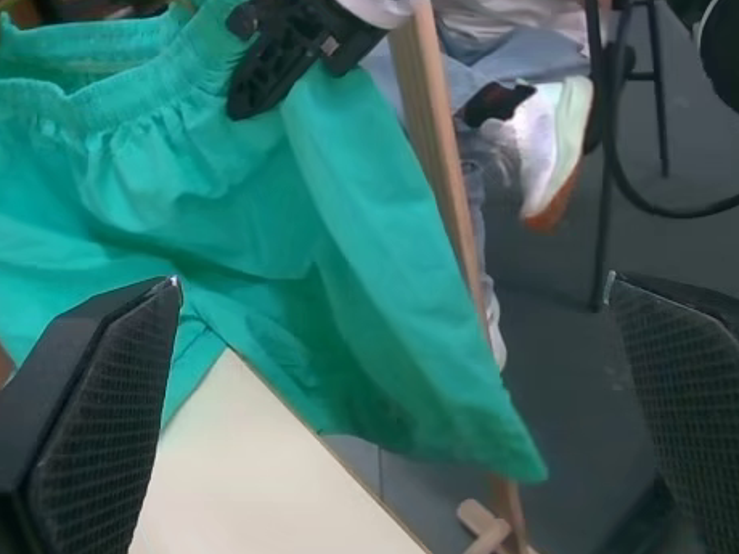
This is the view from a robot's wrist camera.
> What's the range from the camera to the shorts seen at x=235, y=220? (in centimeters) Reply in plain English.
I'd say 40.1 centimeters.
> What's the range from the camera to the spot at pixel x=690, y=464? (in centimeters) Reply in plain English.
I'd say 8.6 centimeters.
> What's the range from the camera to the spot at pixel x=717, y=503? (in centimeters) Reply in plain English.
I'd say 8.1 centimeters.
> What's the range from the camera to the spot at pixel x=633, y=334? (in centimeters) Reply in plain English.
I'd say 10.1 centimeters.
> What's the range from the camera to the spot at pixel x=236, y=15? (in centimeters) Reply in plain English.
I'd say 30.0 centimeters.
